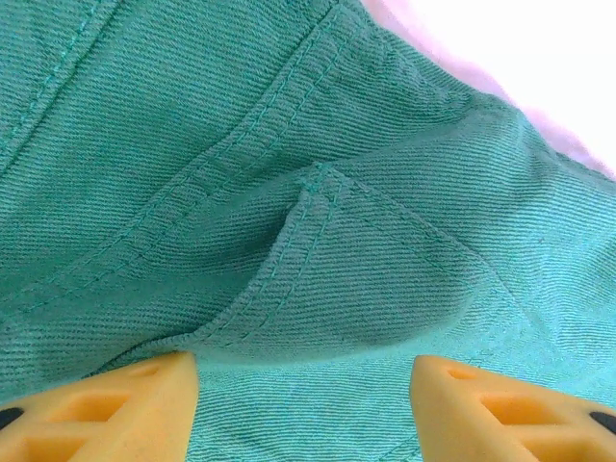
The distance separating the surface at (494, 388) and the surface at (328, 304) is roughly 4.3 centimeters.
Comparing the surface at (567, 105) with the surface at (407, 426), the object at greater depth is the surface at (567, 105).
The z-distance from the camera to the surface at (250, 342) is 9.5 centimeters.
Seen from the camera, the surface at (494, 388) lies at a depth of 7.2 centimeters.
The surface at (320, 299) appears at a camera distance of 9.9 centimeters.
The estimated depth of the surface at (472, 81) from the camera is 15.3 centimeters.
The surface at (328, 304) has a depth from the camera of 10.0 centimeters.
